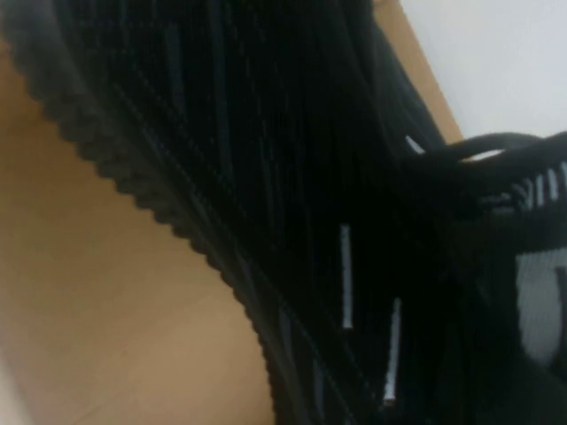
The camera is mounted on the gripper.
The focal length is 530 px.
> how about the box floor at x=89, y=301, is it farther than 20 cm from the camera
yes
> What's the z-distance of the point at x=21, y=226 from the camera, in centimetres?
29.2
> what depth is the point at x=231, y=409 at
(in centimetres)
34.0
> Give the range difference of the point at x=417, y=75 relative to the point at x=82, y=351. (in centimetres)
19.3
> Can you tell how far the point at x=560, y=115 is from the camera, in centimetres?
42.7
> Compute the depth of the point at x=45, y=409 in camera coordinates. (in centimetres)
27.9
